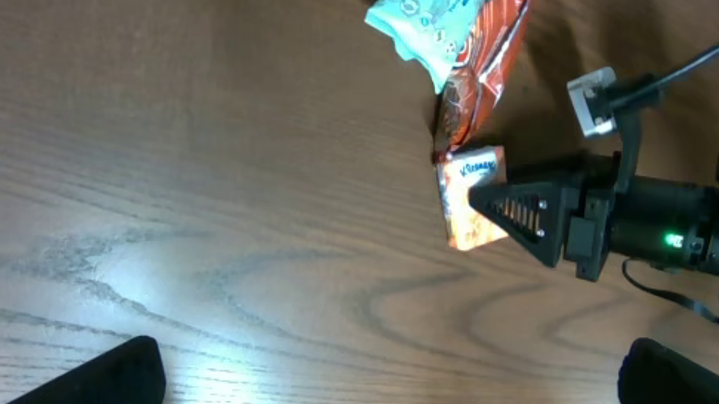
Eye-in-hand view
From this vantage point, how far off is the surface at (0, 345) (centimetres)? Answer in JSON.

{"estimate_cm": 31.9}

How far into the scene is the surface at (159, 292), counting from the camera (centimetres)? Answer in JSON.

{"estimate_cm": 34.2}

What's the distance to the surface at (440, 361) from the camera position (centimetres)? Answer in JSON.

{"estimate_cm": 41.7}

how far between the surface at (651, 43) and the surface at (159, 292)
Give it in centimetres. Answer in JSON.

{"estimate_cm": 47.7}

